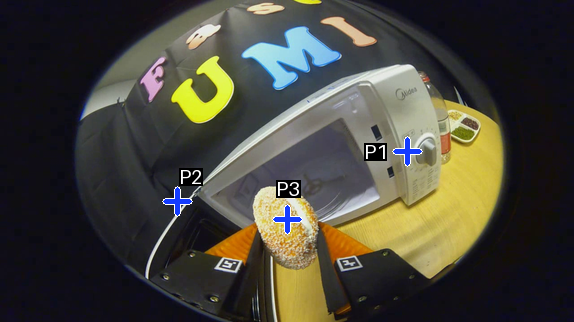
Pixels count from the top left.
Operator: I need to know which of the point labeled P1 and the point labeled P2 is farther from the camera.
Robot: the point labeled P2
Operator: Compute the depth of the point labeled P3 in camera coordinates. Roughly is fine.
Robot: 11 cm
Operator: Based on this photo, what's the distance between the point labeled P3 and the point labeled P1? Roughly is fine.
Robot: 16 cm
